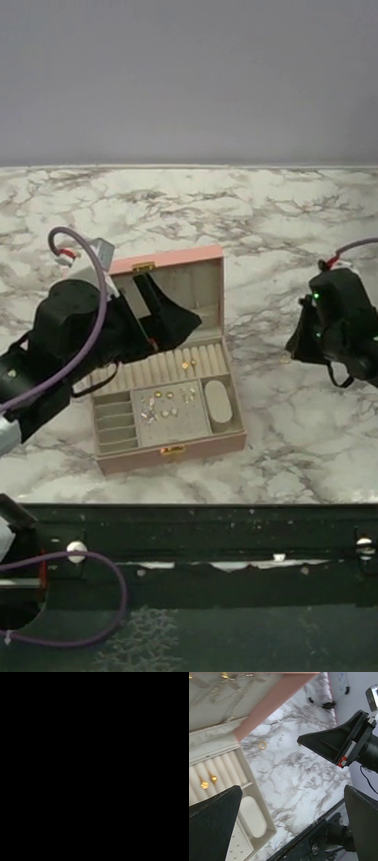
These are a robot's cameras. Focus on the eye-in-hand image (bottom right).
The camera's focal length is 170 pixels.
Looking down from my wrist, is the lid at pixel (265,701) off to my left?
yep

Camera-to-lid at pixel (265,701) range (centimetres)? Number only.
20.6

